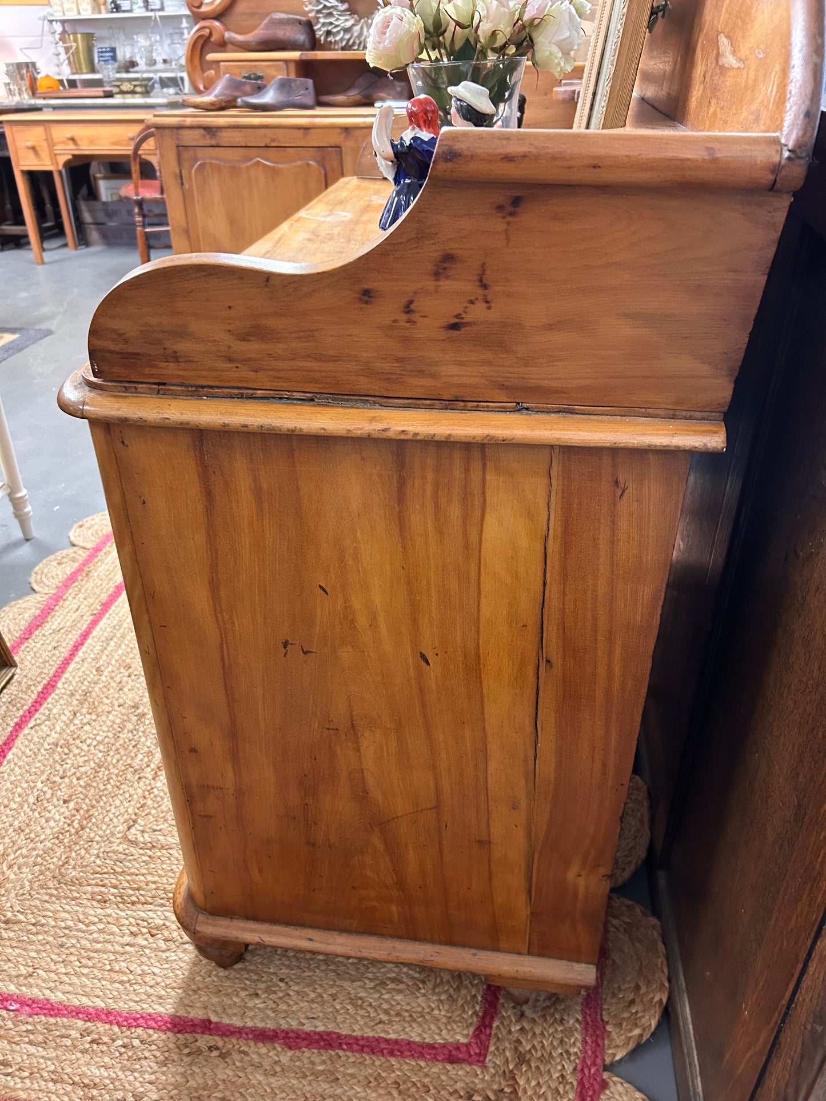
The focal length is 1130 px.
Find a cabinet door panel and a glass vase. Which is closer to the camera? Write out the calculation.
Cabinet door panel: pixel (249, 191), depth ≈ 253.2 cm
Glass vase: pixel (477, 74), depth ≈ 137.6 cm
Comparison: 137.6 < 253.2
Closer: glass vase
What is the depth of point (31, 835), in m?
1.609
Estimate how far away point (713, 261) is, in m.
0.911
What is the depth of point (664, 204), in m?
0.899
